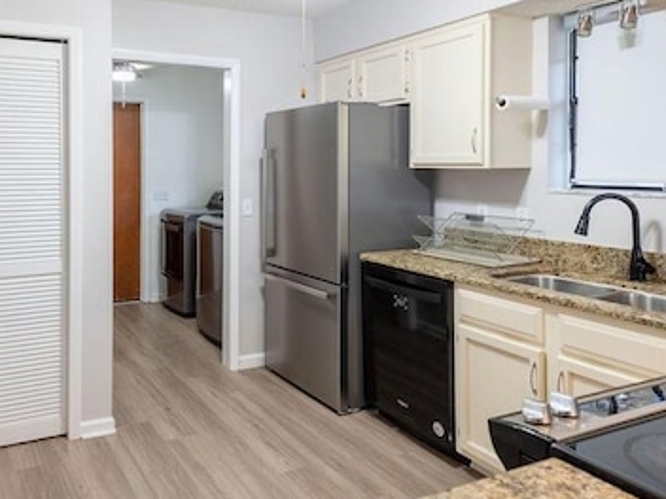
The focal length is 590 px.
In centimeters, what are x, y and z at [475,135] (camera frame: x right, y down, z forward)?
(70, -58, 307)

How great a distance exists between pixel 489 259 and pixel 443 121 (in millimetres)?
768

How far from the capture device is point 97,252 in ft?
9.57

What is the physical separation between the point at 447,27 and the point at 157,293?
13.6ft

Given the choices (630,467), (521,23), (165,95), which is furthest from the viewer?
(165,95)

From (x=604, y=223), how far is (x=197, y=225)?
10.8 ft

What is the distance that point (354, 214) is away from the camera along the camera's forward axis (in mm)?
3345

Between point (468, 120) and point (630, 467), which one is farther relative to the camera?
point (468, 120)

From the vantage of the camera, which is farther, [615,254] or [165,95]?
[165,95]

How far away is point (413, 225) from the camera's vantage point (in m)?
3.61

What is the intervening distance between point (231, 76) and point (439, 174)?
4.96 ft

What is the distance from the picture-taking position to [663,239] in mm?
2683

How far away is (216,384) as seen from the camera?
3.80 meters

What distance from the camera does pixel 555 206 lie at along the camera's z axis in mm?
3101

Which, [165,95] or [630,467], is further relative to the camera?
[165,95]

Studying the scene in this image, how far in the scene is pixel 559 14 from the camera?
3050 mm

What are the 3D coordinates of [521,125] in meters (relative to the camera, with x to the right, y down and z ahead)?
(0.94, -0.64, 3.15)

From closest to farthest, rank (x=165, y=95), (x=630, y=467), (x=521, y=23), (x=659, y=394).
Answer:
(x=630, y=467)
(x=659, y=394)
(x=521, y=23)
(x=165, y=95)

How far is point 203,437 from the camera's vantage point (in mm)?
3034

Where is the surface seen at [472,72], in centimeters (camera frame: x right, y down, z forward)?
(68, -89, 305)

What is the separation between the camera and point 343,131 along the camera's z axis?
3.26 metres

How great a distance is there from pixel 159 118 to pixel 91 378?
3.61 m

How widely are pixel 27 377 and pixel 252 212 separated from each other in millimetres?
1825
